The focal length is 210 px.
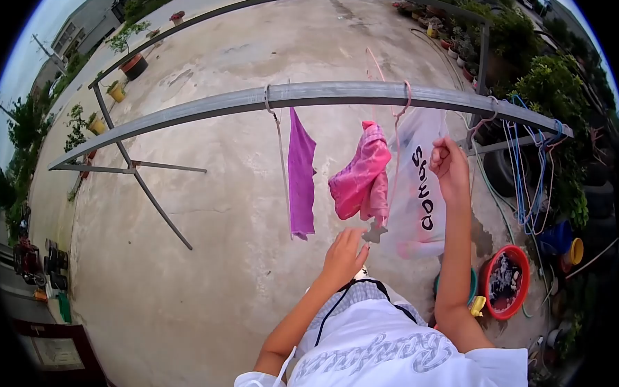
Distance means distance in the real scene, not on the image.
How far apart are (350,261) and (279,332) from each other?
0.198 metres

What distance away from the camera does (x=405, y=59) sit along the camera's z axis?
6.731ft

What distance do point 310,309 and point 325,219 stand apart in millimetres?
1084

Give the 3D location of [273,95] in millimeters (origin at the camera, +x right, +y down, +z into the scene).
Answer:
(-46, -123, 246)

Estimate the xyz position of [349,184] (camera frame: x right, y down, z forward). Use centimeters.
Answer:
(10.2, -2.2, 53.9)

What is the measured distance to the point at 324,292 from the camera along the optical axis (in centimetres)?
36.7

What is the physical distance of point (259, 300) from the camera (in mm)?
1301

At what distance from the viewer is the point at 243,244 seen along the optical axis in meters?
1.478

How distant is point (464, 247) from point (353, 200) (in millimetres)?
318

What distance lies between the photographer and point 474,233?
1.275 metres

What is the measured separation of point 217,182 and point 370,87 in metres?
1.665

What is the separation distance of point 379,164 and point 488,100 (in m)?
0.266

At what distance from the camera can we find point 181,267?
57.25 inches

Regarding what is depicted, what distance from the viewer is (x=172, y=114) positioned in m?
0.258

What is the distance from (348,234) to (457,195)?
21.4 cm

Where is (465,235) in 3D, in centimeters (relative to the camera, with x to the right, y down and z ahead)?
(26.1, 7.1, 28.1)

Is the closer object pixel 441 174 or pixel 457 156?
pixel 457 156

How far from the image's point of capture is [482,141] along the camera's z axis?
1.578m

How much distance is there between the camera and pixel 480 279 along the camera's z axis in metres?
1.084
